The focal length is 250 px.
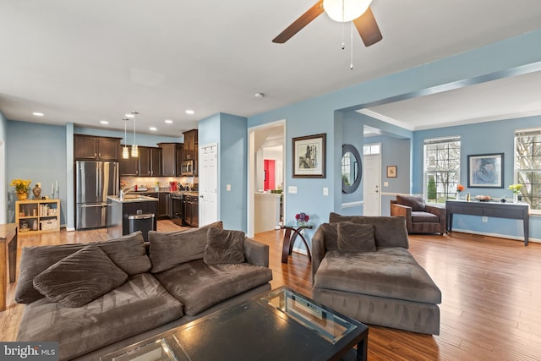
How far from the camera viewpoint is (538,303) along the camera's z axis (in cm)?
263

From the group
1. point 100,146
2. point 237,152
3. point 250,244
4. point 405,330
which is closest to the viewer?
point 405,330

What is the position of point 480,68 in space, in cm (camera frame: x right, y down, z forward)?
(221, -118, 259)

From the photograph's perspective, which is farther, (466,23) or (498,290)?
(498,290)

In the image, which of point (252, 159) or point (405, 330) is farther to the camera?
point (252, 159)

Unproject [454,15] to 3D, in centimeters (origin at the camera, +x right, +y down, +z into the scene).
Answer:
(154, -138, 207)

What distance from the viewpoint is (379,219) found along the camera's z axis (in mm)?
3211

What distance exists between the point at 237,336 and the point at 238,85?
316cm

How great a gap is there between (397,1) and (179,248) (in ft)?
9.51

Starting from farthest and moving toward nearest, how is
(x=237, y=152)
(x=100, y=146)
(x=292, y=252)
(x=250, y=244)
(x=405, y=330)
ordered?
(x=100, y=146)
(x=237, y=152)
(x=292, y=252)
(x=250, y=244)
(x=405, y=330)

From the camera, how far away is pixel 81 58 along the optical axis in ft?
9.09

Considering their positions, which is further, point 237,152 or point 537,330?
point 237,152

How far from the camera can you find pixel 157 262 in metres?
2.39

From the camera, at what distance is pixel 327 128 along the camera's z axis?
4000mm

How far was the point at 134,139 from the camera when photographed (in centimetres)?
748

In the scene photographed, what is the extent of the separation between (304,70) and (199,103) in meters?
2.19

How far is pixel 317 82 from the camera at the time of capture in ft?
11.5

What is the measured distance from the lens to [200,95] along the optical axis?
4.04 m

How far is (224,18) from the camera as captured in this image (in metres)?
2.08

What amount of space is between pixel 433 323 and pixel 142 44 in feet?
12.2

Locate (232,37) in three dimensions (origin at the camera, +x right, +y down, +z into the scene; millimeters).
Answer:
(-369, -1372, 2367)

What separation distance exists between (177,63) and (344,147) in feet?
10.1

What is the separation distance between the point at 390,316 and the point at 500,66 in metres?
2.67
